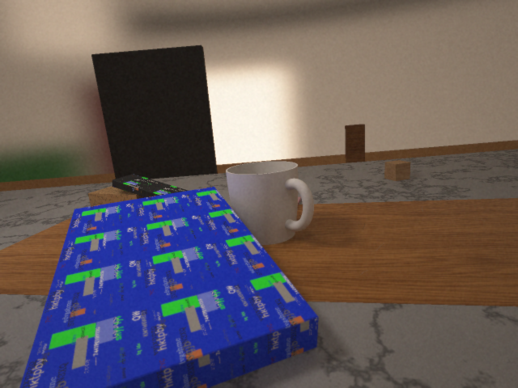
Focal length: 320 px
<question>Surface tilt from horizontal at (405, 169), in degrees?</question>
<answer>90</answer>
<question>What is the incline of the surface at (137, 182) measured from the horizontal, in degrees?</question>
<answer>14</answer>
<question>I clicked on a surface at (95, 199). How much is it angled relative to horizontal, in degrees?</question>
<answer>90</answer>
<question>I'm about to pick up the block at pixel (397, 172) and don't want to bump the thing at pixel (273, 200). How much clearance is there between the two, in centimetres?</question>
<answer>24.6</answer>
